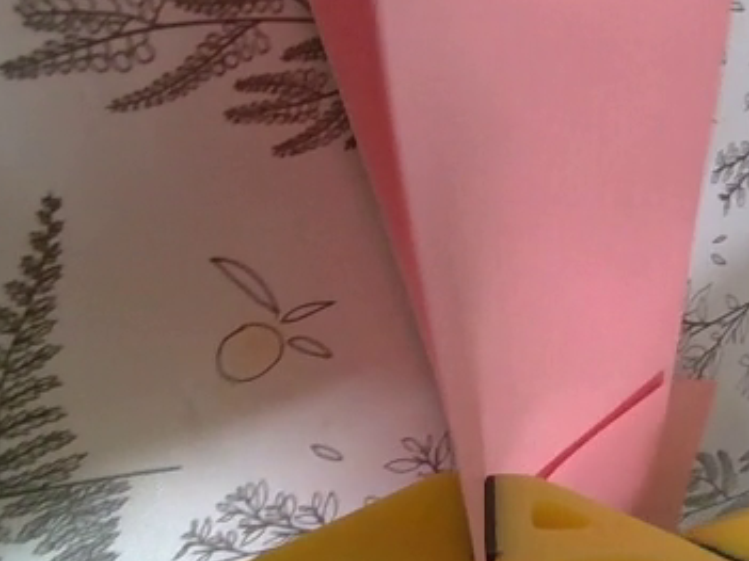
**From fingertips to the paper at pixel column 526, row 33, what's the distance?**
6.0cm

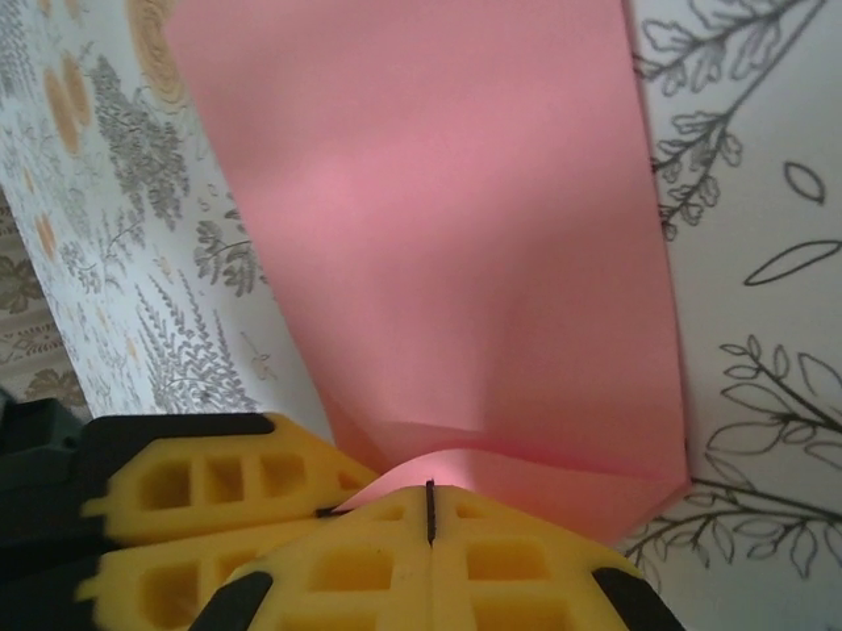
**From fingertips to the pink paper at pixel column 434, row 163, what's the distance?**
6.1cm

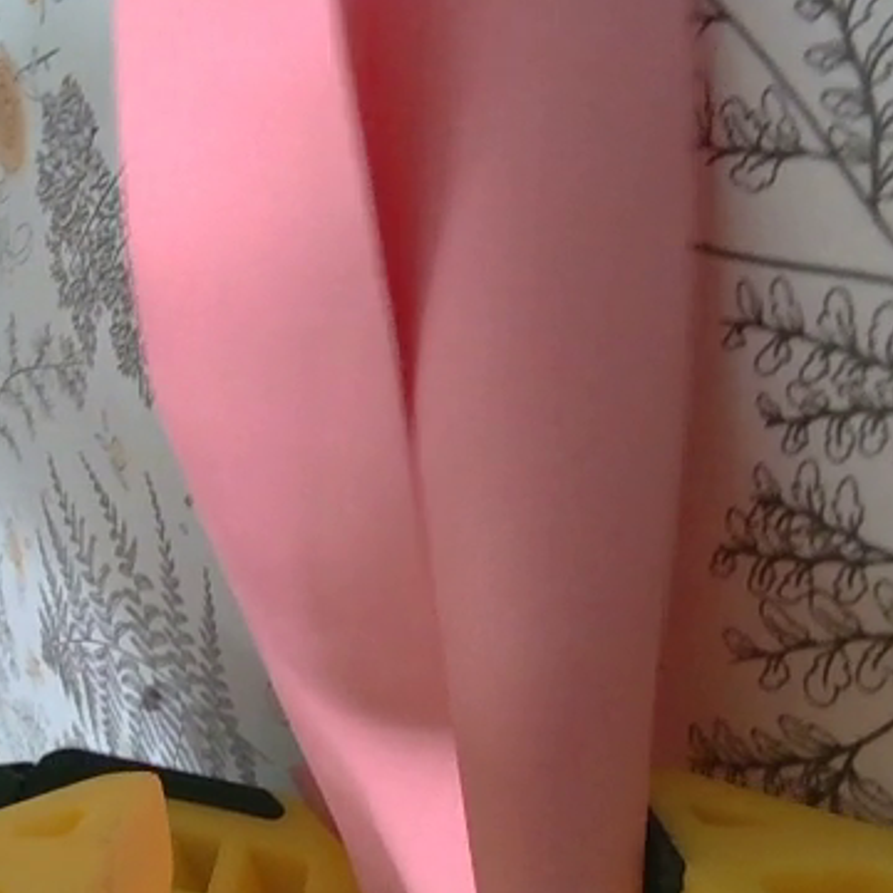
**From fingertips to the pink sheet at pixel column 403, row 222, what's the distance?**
5.5cm

